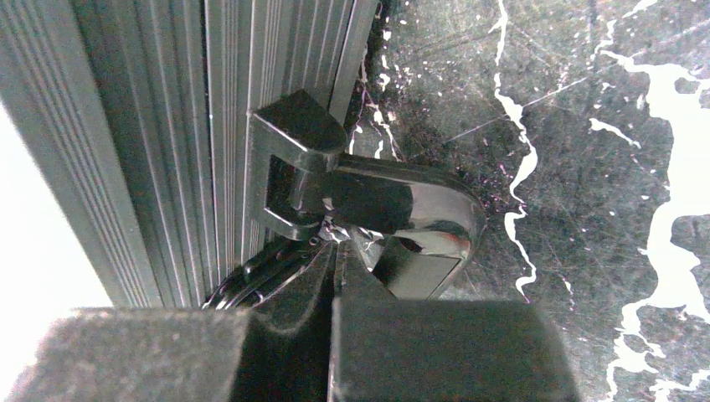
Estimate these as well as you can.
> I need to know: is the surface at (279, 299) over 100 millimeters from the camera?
No.
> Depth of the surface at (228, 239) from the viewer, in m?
Roughly 0.105 meters.
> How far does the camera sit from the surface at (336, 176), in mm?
Roughly 89 millimeters.
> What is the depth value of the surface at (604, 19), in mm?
Roughly 74 millimeters.
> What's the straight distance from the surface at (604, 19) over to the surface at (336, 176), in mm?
Roughly 66 millimeters.
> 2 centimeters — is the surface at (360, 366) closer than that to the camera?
No.
